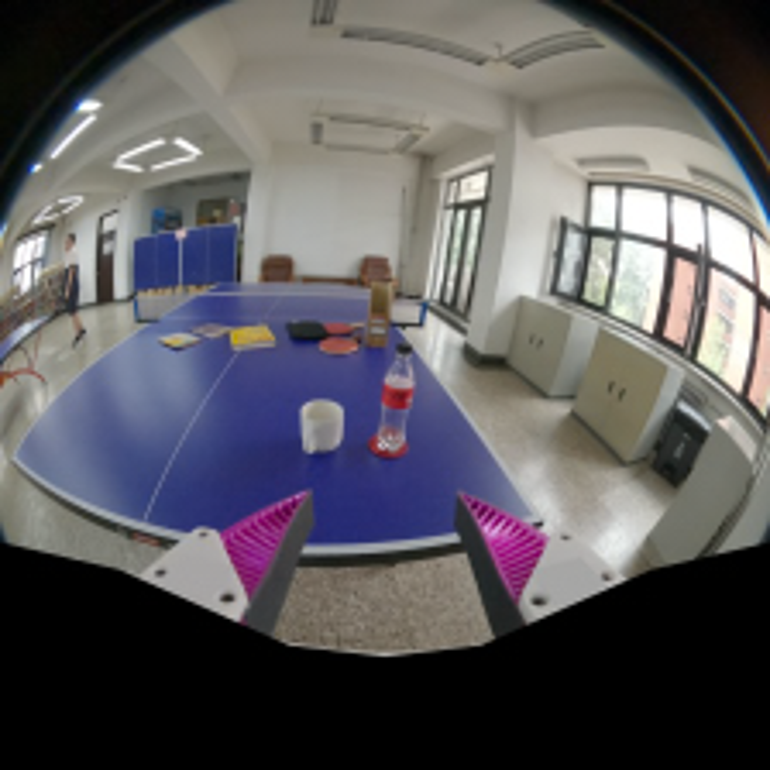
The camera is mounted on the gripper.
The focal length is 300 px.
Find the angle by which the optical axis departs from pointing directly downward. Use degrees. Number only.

65

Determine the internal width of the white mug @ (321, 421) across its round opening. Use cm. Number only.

8.2

